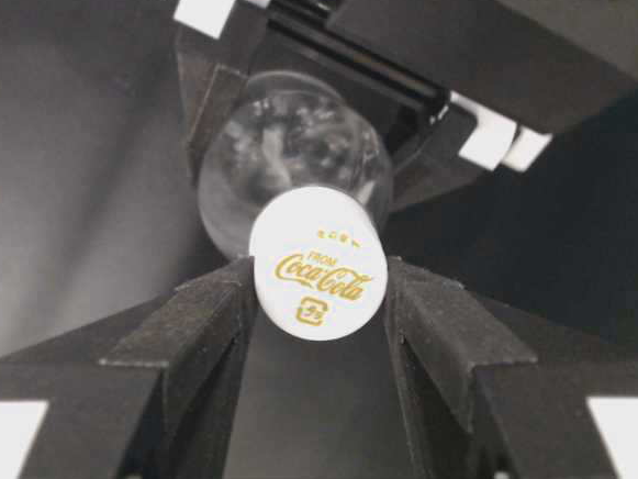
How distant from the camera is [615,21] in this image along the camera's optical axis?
139 millimetres

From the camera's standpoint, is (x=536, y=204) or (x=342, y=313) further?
(x=536, y=204)

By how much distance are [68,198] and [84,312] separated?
0.061m

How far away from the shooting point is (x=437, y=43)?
5.79 inches

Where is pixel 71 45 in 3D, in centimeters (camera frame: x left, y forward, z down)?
(11.3, 32.6, -8.9)

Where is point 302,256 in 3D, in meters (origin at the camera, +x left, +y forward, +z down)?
(0.004, 0.170, 0.004)

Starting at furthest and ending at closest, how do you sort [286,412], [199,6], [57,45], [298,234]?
[286,412], [57,45], [199,6], [298,234]

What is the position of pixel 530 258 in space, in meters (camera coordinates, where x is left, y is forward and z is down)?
(-0.113, 0.381, 0.010)

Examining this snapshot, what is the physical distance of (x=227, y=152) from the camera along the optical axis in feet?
0.726

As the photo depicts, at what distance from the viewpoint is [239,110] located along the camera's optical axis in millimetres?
231

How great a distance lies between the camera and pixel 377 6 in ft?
0.463

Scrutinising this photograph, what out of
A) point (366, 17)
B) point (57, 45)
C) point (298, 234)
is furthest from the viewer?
point (57, 45)

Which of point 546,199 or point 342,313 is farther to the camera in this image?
point 546,199

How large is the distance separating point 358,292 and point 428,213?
20.3 centimetres

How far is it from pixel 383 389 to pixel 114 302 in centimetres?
15.3

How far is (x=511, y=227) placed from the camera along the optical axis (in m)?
0.375

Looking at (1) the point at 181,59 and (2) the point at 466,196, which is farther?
(2) the point at 466,196

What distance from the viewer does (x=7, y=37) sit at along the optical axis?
0.323 m

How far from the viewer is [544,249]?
38.0 cm

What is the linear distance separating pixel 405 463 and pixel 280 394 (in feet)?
0.285

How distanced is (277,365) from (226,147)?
191mm

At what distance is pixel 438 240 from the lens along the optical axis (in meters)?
0.373

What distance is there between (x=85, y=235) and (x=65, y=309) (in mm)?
42
